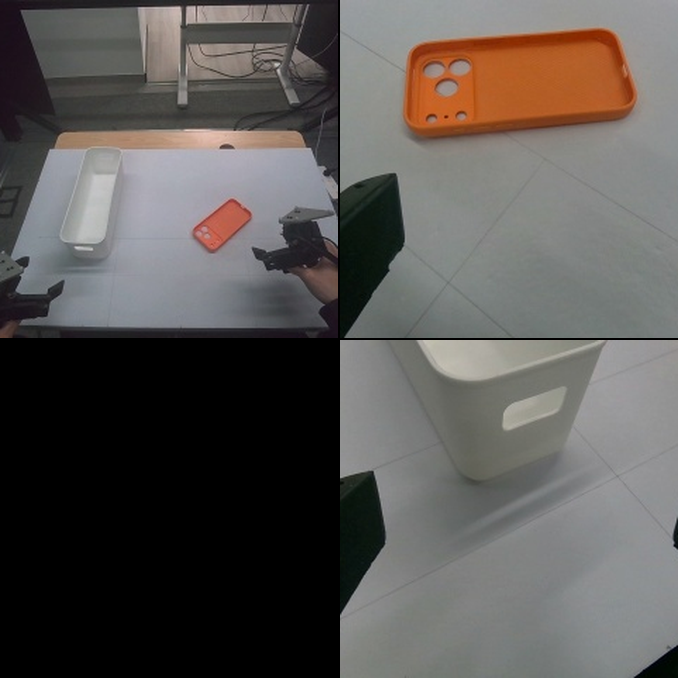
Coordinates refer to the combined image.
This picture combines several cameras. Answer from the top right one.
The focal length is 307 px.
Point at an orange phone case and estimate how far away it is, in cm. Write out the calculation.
Position in the image: (519, 81)
Edges: (406, 92), (630, 71)
Size in pixels = √((630 - 406)² + (92 - 71)²) = 225 px
Physical size ≈ 15.8 cm
Depth = focal length × physical size / size in pixels = 307 × 15.8 / 225 = 21.6 cm
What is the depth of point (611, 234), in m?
0.176
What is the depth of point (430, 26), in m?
0.250
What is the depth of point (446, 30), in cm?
24.7
